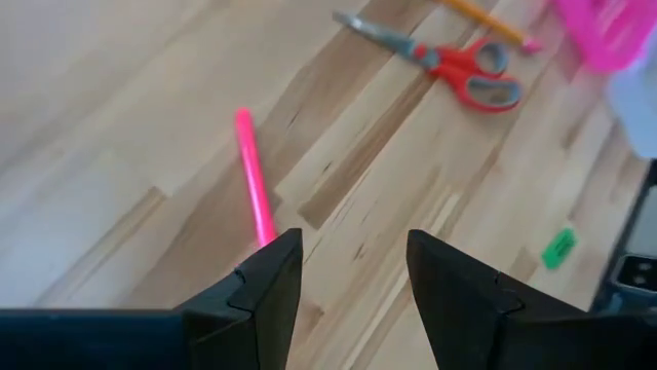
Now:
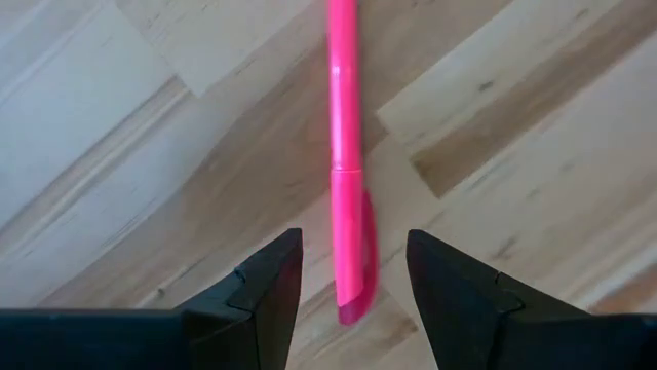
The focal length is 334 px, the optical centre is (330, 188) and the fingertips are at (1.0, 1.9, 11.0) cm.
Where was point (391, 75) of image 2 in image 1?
[279, 168]
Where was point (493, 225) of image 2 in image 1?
[349, 239]
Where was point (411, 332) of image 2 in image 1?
[320, 317]
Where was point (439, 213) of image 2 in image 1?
[319, 239]
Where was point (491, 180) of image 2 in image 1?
[341, 214]
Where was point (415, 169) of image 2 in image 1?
[301, 216]
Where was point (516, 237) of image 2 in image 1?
[364, 243]
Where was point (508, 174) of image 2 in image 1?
[350, 209]
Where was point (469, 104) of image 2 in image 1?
[321, 177]
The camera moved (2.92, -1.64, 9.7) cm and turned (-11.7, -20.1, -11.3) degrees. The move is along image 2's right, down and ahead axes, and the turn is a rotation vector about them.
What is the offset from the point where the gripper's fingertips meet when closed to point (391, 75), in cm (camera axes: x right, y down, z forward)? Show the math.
Same point in image 1: (279, 168)
Lens distortion: small
With the camera's turn undone = (279, 168) rotated by (11.7, 20.1, 11.3) degrees = (410, 99)
Disparity in y = 99 − 75 = 24 px
Pixels from centre = 99 − 188 = -89 px
Depth = (focal length × move down − pixels from centre × move ahead) ÷ disparity = (334 × (-1.64) − (-89) × 9.7) ÷ 24 = (-547.76 − (-863.3)) ÷ 24 = 315.54 ÷ 24 = 13.1 cm
Right of the camera = (x − centre x) × depth ÷ focal length = (391 − 330) × 13.1 ÷ 334 = 2.4 cm
Down from the camera = (y − centre y) × depth ÷ focal length = (75 − 188) × 13.1 ÷ 334 = -4.4 cm
From the fingertips = (right, down, depth) − fingertips = (2.4, -4.4, 13.1) − (1.0, 1.9, 11.0) = (1.4, -6.3, 2.1) cm
If I closed now, would that point be between the fingertips? no
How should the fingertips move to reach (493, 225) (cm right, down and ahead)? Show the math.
Same point in image 1: (349, 239)
Lens distortion: small
With the camera's turn undone = (349, 239) rotated by (11.7, 20.1, 11.3) degrees = (468, 187)
Disparity in y = 187 − 225 = -38 px
Pixels from centre = 187 − 188 = -1 px
Depth = (focal length × move down − pixels from centre × move ahead) ÷ disparity = (334 × (-1.64) − (-1) × 9.7) ÷ (-38) = (-547.76 − (-9.7)) ÷ (-38) = -538.06 ÷ (-38) = 14.2 cm
Right of the camera = (x − centre x) × depth ÷ focal length = (493 − 330) × 14.2 ÷ 334 = 6.9 cm
Down from the camera = (y − centre y) × depth ÷ focal length = (225 − 188) × 14.2 ÷ 334 = 1.6 cm
From the fingertips = (right, down, depth) − fingertips = (6.9, 1.6, 14.2) − (1.0, 1.9, 11.0) = (5.9, -0.3, 3.2) cm
If I closed now, would that point be between the fingertips? no
